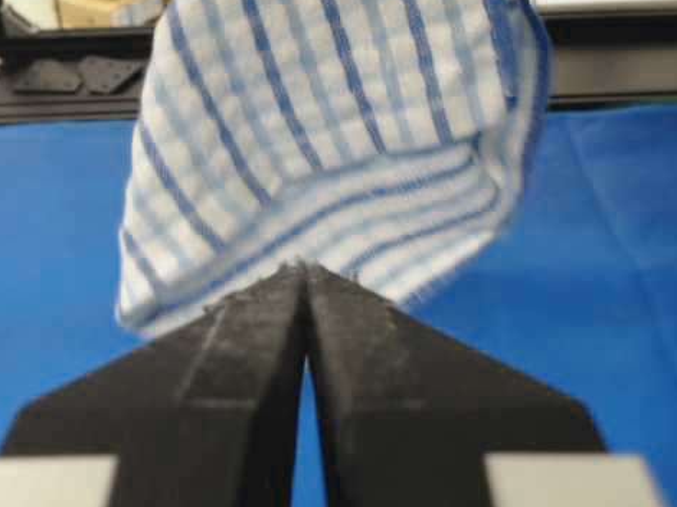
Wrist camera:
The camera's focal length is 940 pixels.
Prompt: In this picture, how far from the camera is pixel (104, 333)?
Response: About 55.0 cm.

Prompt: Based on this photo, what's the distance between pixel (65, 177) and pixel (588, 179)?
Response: Best guess: 37.7 cm.

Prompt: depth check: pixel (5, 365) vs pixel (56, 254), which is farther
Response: The more distant is pixel (56, 254).

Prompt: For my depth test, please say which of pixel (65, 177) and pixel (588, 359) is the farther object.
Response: The farther one is pixel (65, 177).

